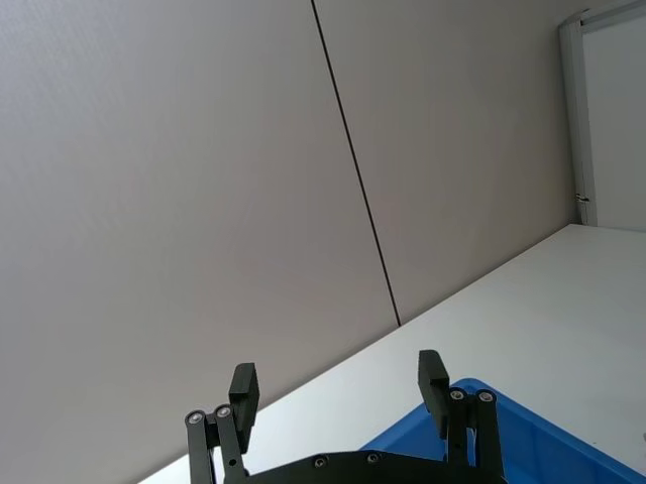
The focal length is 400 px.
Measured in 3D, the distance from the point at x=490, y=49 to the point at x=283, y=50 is 33.5 cm.
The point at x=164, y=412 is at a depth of 46.3 cm.
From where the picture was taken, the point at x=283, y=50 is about 47.0 cm away.
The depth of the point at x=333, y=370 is 54.5 cm.
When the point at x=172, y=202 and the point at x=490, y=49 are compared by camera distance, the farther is the point at x=490, y=49.
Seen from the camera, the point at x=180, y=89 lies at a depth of 42.7 cm.
